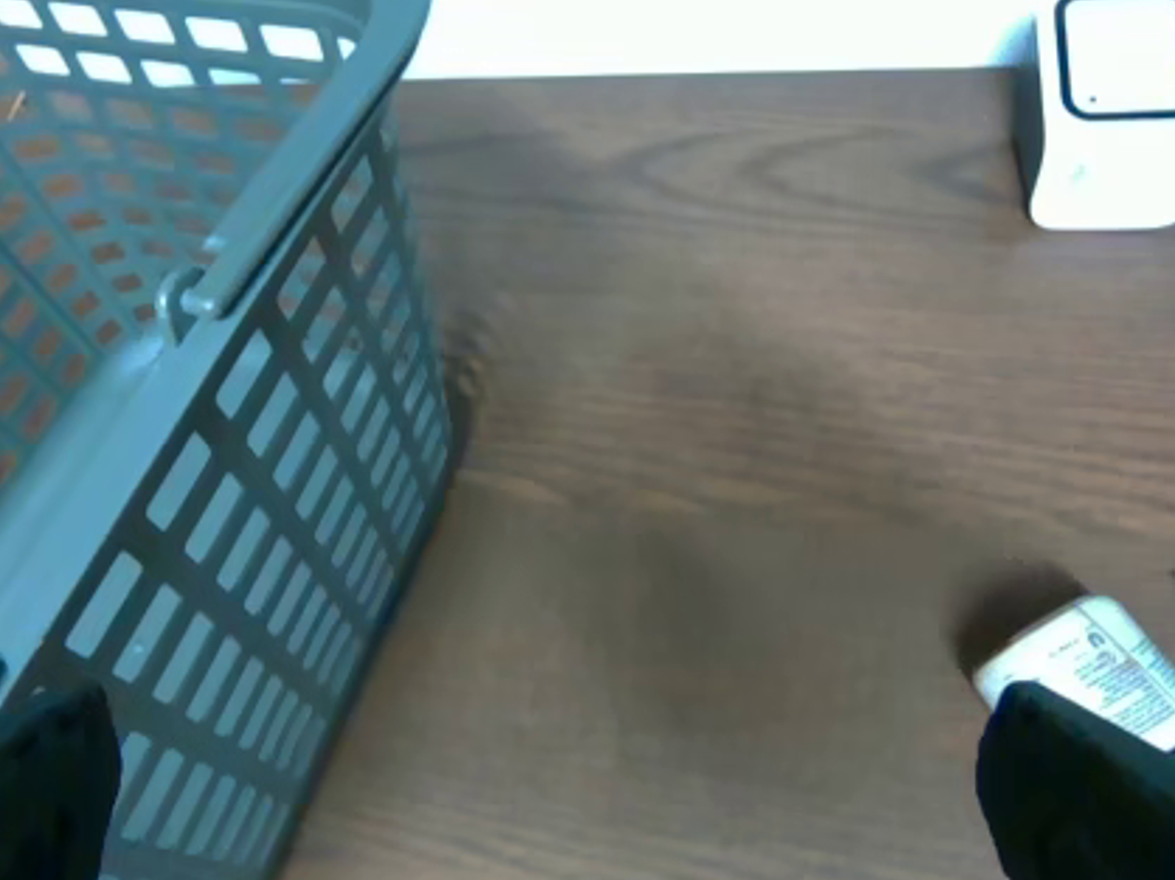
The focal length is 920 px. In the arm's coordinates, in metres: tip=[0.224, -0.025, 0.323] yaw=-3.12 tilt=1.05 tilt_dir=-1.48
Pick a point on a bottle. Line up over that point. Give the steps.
Bottle: at (1080, 650)
Spot straight below the gripper: below the picture
Gap right in the picture ≈ 0.177 m
Gap up in the picture ≈ 0.092 m
Picture right, in the arm's axes = (cos(yaw), sin(yaw)) = (cos(-3.12), sin(-3.12)) = (-1.000, -0.022)
Picture up, in the arm's axes = (-sin(yaw), cos(yaw)) = (0.022, -1.000)
Move = gap right * picture right + gap up * picture up = 0.177 * (-1.000, -0.022) + 0.092 * (0.022, -1.000) = (-0.175, -0.096) m
Goal = tip + move = (0.224, -0.025) + (-0.175, -0.096) = (0.049, -0.121) m
Distance to move = sqrt((-0.175)^2 + (-0.096)^2) = 0.200 m
Lined up to begin with (within 0.02 m)? 0.200 >= 0.02, so no
